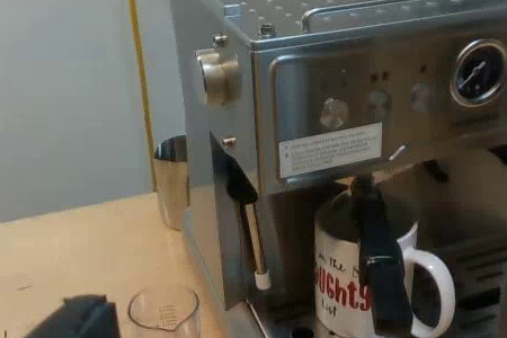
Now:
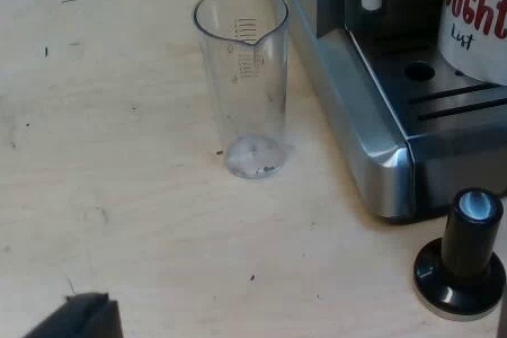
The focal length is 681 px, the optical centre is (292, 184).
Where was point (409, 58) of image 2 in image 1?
[295, 322]
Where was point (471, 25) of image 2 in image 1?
[333, 299]
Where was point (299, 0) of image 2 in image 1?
[211, 280]
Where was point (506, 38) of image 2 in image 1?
[358, 308]
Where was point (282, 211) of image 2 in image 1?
out of view
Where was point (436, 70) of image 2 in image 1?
[315, 331]
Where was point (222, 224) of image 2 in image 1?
out of view
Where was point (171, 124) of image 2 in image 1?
out of view
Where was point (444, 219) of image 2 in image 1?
out of view
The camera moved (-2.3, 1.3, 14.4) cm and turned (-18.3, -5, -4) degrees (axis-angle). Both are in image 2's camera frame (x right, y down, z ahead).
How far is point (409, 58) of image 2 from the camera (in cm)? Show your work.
In image 1: (295, 322)
Lens distortion: small
Without the rotation = (295, 322) rotated by (18.3, 5, 4) degrees = (353, 104)
Disparity in x = 353 − 409 = -56 px
Pixels from centre = 353 − 292 = 61 px
Depth = (focal length × move right − pixels from centre × move ahead) / disparity = (681 × (-2.3) − 61 × 14.4) / (-56) = (-1566.3 − 878.4) / (-56) = -2444.7 / (-56) = 43.7 cm
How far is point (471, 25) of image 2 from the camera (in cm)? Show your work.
In image 1: (333, 299)
Lens distortion: small
Without the rotation = (333, 299) rotated by (18.3, 5, 4) degrees = (393, 84)
Disparity in x = 393 − 471 = -78 px
Pixels from centre = 393 − 292 = 101 px
Depth = (focal length × move right − pixels from centre × move ahead) / disparity = (681 × (-2.3) − 101 × 14.4) / (-78) = (-1566.3 − 1454.4) / (-78) = -3020.7 / (-78) = 38.7 cm
